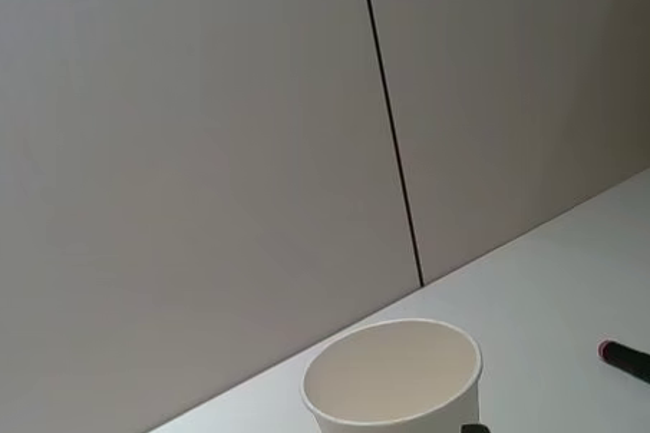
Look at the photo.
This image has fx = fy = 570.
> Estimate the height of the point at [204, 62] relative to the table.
0.262 m
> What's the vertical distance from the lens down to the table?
0.269 m
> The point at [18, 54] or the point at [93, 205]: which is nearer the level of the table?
the point at [93, 205]
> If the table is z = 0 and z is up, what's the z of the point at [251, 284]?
0.080 m
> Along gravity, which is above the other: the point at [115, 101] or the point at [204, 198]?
the point at [115, 101]
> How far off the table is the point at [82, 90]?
0.263 m
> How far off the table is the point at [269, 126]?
0.202 m
